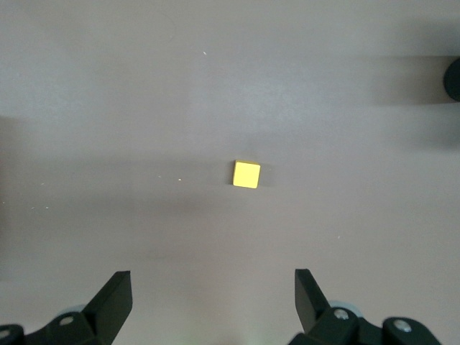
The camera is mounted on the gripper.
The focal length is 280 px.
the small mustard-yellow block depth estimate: 574 mm.
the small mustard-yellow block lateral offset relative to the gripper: 46 mm right.
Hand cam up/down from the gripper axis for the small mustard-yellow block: Up.
